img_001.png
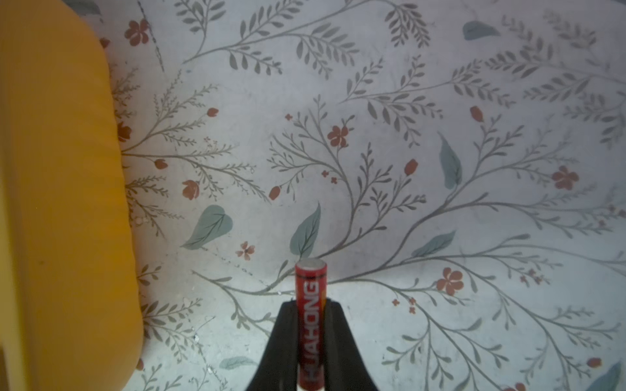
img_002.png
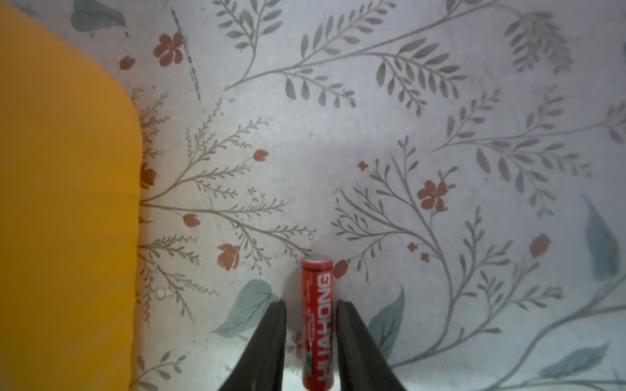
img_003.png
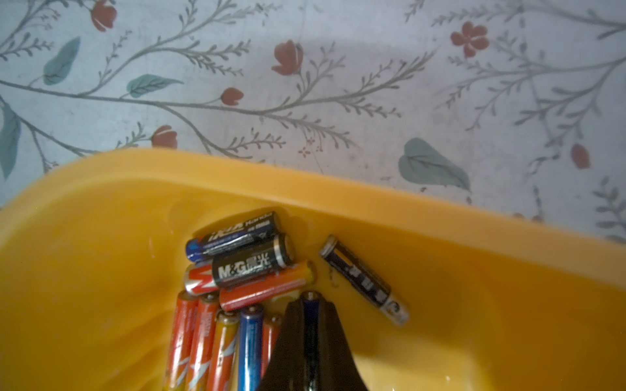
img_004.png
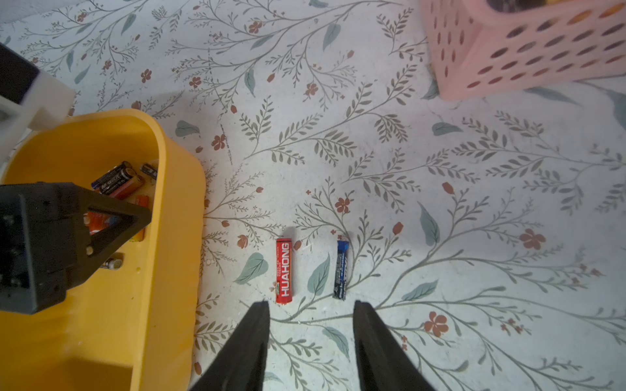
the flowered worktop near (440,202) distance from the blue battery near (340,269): 10 centimetres
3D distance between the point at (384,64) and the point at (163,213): 22 centimetres
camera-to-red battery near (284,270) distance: 18 centimetres
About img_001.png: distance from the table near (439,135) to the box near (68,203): 19 centimetres
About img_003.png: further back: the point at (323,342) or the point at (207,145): The point at (207,145)
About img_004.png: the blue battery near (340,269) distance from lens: 17 centimetres
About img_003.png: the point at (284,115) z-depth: 11 centimetres
